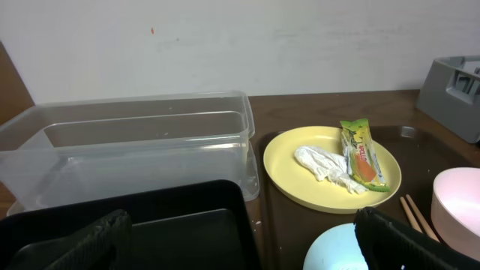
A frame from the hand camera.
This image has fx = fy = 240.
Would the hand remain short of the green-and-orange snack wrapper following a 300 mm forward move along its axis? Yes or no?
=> No.
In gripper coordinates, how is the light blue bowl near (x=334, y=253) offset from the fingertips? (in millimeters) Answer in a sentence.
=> Relative to the jaws and in their own frame, the light blue bowl is 86 mm right, 124 mm down and 82 mm forward.
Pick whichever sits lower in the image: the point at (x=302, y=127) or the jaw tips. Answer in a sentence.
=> The jaw tips are lower in the image.
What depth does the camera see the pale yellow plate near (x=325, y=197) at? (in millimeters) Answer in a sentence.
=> The range from the camera to the pale yellow plate is 313 mm.
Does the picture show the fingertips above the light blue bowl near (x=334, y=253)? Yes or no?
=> Yes.
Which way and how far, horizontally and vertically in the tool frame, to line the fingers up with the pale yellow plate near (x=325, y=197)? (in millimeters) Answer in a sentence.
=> The in-plane displacement from the gripper axis to the pale yellow plate near (x=325, y=197) amounts to 109 mm right and 138 mm down.
